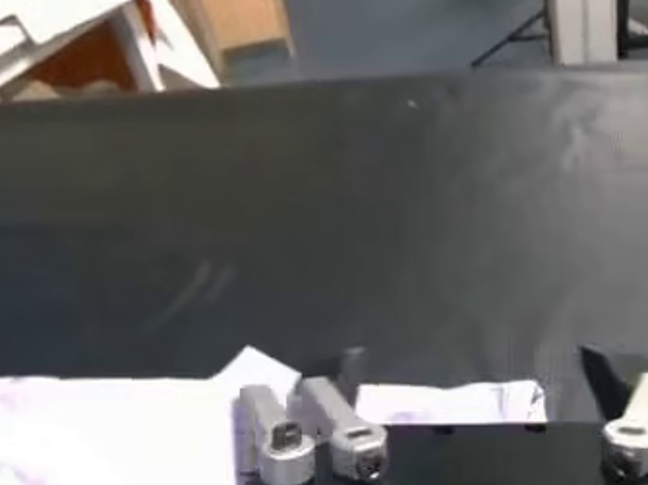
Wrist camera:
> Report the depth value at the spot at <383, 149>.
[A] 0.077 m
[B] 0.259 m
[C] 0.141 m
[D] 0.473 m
D
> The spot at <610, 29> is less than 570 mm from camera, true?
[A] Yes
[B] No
B
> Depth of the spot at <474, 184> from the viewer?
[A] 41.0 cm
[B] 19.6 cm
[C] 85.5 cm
A
